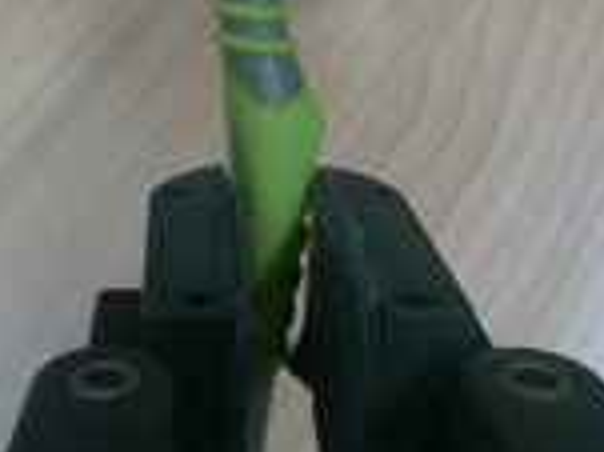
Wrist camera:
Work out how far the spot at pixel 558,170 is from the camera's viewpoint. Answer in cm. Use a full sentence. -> In camera coordinates, the spot at pixel 558,170 has a depth of 21.6 centimeters.
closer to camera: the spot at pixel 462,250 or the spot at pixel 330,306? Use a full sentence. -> Comparing the spot at pixel 462,250 with the spot at pixel 330,306, the nearer to the camera is the spot at pixel 330,306.
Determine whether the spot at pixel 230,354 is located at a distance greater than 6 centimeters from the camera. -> yes
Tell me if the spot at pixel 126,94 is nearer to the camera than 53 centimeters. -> yes
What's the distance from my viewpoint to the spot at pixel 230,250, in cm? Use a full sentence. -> The spot at pixel 230,250 lies at roughly 9.1 centimeters from the camera.
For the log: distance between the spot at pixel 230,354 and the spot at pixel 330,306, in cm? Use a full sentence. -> Going straight from the spot at pixel 230,354 to the spot at pixel 330,306 covers 1.7 centimeters.
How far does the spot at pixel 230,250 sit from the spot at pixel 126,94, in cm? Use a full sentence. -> distance from the spot at pixel 126,94 to the spot at pixel 230,250 is roughly 14.1 centimeters
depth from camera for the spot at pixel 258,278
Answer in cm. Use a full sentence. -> The spot at pixel 258,278 appears at a camera distance of 10.9 centimeters.
